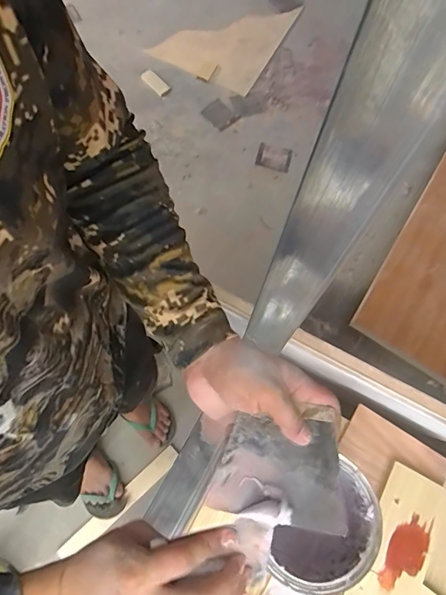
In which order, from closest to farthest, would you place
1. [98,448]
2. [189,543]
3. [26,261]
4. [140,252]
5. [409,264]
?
[26,261] < [189,543] < [140,252] < [98,448] < [409,264]

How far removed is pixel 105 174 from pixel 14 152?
14.8cm

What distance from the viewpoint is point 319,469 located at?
1.205 ft

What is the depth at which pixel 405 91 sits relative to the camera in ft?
0.59

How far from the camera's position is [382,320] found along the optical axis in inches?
60.37

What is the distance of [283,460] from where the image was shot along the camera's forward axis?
367mm

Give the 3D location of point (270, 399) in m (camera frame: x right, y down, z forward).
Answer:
(0.038, 0.081, 0.349)

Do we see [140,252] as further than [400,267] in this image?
No

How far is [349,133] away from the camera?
21.4 cm

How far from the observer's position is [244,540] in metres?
0.36

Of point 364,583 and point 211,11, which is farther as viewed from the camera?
point 211,11

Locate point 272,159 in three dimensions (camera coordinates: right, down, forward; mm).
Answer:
(184, -516, 1633)

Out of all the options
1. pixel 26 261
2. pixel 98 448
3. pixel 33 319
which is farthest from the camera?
pixel 98 448

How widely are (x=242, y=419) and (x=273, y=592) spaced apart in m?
0.45

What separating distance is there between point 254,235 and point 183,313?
3.871 ft

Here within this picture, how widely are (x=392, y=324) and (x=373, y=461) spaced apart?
851 millimetres

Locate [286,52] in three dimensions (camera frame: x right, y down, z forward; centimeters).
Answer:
(26.4, -102.1, 182.5)

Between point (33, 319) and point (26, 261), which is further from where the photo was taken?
point (33, 319)

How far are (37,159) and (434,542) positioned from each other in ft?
2.52

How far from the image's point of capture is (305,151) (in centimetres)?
163.0

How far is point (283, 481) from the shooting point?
1.172 feet

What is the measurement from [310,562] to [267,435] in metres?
0.39

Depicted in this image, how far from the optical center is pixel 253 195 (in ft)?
5.11
